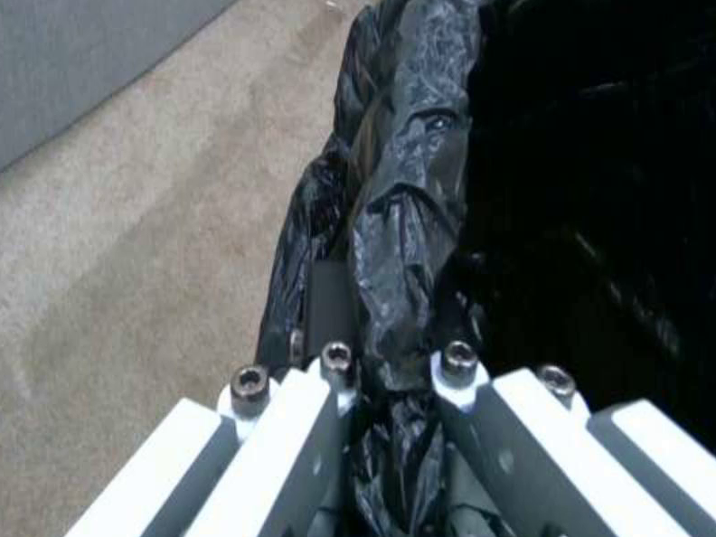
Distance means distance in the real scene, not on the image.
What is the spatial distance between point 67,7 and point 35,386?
31.0 centimetres

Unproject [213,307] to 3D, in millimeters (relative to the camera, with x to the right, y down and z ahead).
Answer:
(-166, 34, 499)

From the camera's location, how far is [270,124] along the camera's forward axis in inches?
26.54

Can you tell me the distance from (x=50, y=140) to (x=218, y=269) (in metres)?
0.246

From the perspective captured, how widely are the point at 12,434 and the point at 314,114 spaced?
520 millimetres

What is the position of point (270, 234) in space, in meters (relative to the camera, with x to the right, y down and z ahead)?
(-0.115, -0.034, 0.575)

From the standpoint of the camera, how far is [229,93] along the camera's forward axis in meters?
0.674

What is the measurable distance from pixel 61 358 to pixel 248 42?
503 millimetres

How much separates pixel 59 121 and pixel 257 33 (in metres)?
0.366

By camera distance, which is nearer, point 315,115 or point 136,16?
point 136,16

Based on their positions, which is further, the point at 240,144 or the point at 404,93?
the point at 240,144

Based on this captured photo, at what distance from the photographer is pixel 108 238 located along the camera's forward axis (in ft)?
1.614

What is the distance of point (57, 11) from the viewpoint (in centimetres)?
45.0

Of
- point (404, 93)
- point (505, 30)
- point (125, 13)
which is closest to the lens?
point (404, 93)

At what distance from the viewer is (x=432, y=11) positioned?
13.6 cm

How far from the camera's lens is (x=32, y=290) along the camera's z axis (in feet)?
1.423

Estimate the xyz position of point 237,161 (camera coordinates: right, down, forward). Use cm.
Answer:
(-17.2, -11.5, 61.4)

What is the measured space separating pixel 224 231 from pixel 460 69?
468mm

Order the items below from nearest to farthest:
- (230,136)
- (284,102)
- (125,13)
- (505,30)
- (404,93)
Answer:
(404,93), (505,30), (125,13), (230,136), (284,102)

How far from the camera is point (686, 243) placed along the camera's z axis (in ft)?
0.691

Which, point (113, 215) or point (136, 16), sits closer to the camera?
point (113, 215)

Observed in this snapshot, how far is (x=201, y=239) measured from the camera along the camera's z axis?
0.535 meters

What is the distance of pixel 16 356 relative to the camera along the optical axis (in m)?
0.402
